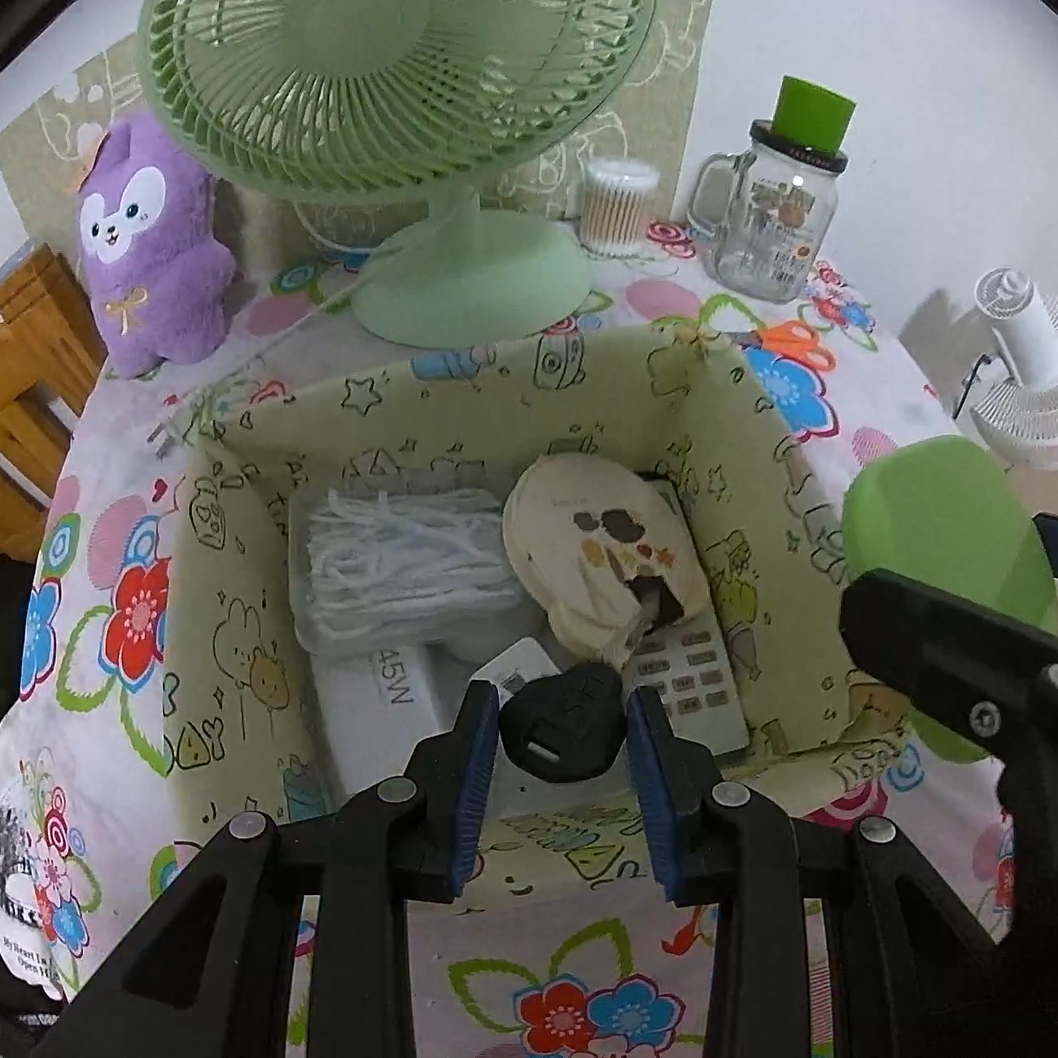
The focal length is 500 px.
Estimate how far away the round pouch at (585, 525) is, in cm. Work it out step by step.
Actual size ≈ 7.4 cm
Endpoints: (541, 457), (654, 630)
Size in pixels = √((654 − 541)² + (630 − 457)²) = 207 px
Depth = focal length × actual size / size in pixels = 500 × 7.4 / 207 = 17.9 cm
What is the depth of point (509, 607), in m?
0.175
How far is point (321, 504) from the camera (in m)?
0.164
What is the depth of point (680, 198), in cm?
36.7
